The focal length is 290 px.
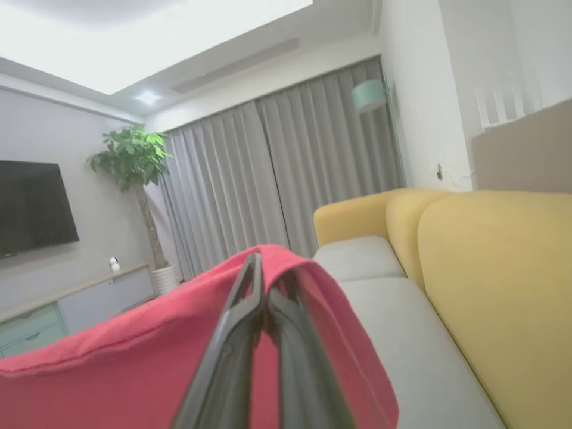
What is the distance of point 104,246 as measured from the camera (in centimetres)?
286.4

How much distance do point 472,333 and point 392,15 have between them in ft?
8.330

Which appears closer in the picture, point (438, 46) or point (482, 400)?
point (482, 400)

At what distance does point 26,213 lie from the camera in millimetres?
2112

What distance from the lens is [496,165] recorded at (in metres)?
1.216

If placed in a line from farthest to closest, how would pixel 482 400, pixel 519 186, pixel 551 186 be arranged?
pixel 519 186
pixel 551 186
pixel 482 400

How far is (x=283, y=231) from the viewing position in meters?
3.765

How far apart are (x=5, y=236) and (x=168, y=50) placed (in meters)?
2.053

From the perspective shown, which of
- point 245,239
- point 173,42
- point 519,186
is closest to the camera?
point 519,186

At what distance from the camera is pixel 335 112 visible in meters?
3.521

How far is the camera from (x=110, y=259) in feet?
9.503

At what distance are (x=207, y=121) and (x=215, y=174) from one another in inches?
27.40

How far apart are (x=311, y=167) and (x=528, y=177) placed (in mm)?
2707

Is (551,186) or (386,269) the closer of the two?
(551,186)

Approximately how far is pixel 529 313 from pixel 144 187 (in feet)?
11.777

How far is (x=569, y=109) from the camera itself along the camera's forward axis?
0.759 metres

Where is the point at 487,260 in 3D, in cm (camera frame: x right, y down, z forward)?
(40.6, 9.4, 61.0)

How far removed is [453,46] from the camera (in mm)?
1426

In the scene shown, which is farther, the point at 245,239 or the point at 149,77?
the point at 245,239

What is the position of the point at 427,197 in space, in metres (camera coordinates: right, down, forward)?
(0.658, -0.077, 1.428)

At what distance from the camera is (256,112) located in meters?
3.705

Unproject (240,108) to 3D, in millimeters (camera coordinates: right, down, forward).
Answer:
(-577, -1329, 3744)

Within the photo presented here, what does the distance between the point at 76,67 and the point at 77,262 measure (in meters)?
1.757
